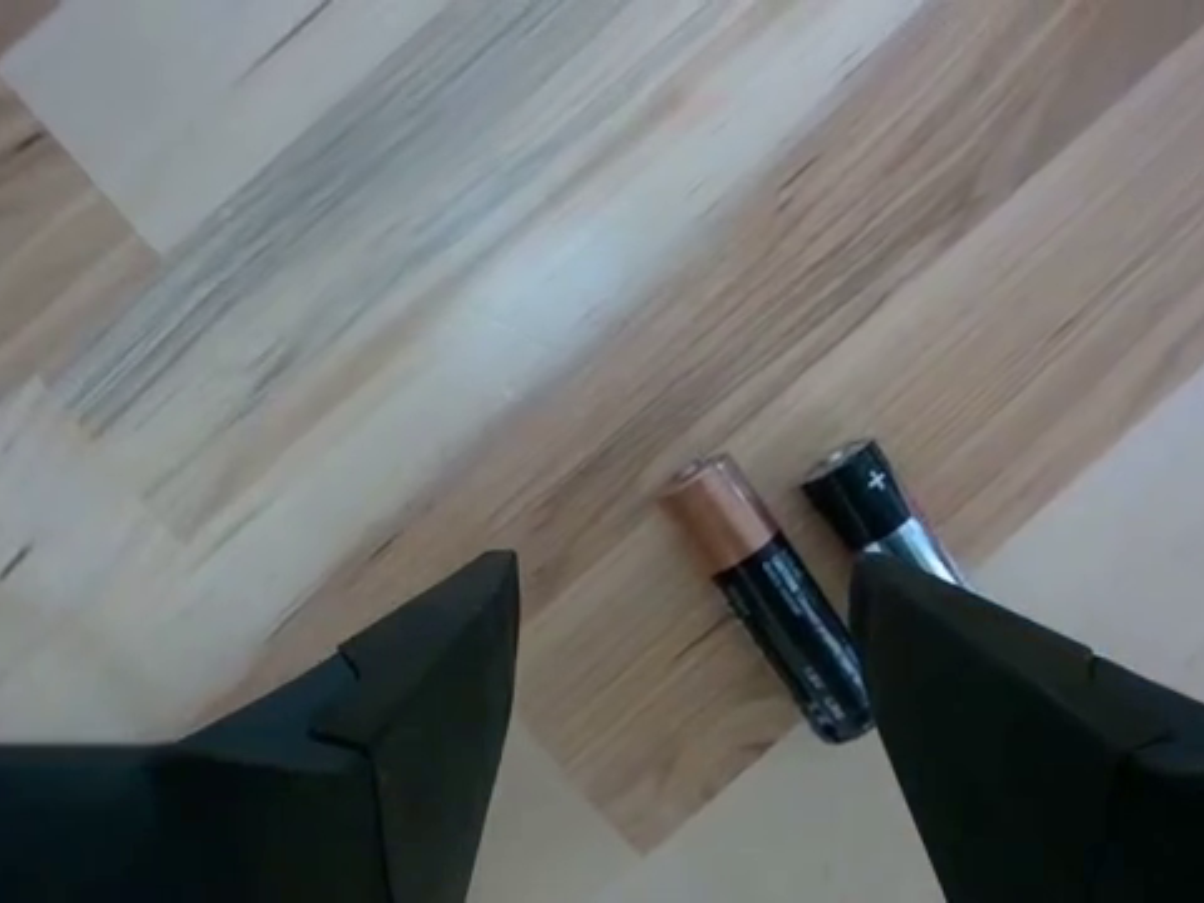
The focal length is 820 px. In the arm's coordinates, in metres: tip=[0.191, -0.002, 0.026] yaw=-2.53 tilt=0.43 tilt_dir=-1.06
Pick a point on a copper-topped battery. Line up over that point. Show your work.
Copper-topped battery: pixel (711, 500)
Going straight down, the gripper lands at: (664, 585)
Gap right in the image ≈ 0.007 m
Gap up in the image ≈ 0.015 m
Image right, in the arm's axes = (cos(yaw), sin(yaw)) = (cos(-2.53), sin(-2.53)) = (-0.819, -0.574)
Image up, in the arm's axes = (-sin(yaw), cos(yaw)) = (0.574, -0.819)
Move = gap right × image right + gap up × image up = 0.007 × (-0.819, -0.574) + 0.015 × (0.574, -0.819) = (0.003, -0.016) m
Target = tip + move = (0.191, -0.002) + (0.003, -0.016) = (0.194, -0.018) m
Distance to move = √(0.003² + (-0.016)²) = 0.016 m
Lined up already (within 0.02 m)? 0.016 < 0.02, so yes
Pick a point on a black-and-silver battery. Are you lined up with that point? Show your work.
Black-and-silver battery: pixel (856, 492)
Going straight down, the gripper lands at: (664, 585)
Gap right in the image ≈ 0.030 m
Gap up in the image ≈ 0.015 m
Image right, in the arm's axes = (cos(yaw), sin(yaw)) = (cos(-2.53), sin(-2.53)) = (-0.819, -0.574)
Image up, in the arm's axes = (-sin(yaw), cos(yaw)) = (0.574, -0.819)
Move = gap right × image right + gap up × image up = 0.030 × (-0.819, -0.574) + 0.015 × (0.574, -0.819) = (-0.016, -0.030) m
Target = tip + move = (0.191, -0.002) + (-0.016, -0.030) = (0.175, -0.032) m
Distance to move = √((-0.016)² + (-0.030)²) = 0.034 m
Lined up (within 0.02 m)? 0.034 ≥ 0.02, so no
